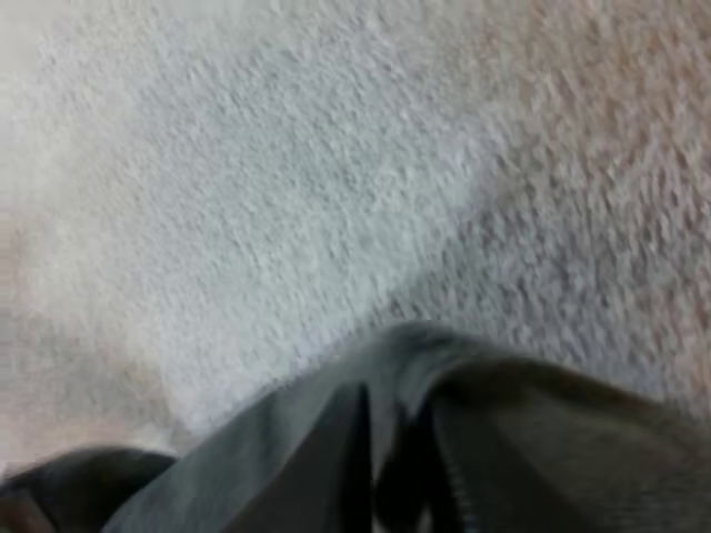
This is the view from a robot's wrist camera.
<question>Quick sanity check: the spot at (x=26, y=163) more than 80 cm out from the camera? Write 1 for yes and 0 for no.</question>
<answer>0</answer>
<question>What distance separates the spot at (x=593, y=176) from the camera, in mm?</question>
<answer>It's roughly 166 mm from the lens.</answer>
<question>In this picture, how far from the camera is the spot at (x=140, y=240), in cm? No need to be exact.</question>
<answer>Roughly 30 cm from the viewpoint.</answer>
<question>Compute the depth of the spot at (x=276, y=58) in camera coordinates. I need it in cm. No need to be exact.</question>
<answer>Its depth is about 22 cm.</answer>
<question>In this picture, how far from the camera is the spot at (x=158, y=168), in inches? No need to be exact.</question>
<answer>11 in.</answer>
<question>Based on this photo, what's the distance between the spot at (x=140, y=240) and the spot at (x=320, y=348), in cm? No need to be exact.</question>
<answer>The distance is about 11 cm.</answer>
